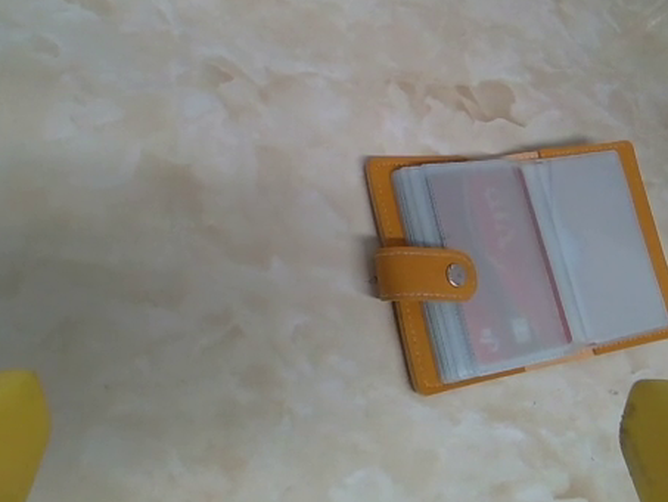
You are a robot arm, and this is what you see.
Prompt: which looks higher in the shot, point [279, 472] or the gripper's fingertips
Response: the gripper's fingertips

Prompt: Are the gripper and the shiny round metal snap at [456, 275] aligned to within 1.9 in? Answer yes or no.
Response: no

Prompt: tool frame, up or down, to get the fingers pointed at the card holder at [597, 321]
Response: down

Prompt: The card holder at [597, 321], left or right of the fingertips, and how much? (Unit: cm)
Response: right: 12.2 cm

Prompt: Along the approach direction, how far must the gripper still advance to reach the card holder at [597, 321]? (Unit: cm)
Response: about 14.6 cm

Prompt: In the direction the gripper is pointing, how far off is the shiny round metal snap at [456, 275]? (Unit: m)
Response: about 0.129 m

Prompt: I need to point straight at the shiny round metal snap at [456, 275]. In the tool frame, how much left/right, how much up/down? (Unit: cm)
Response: right: 4.9 cm, down: 6.2 cm

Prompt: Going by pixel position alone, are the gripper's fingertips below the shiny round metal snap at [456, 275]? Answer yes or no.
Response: yes

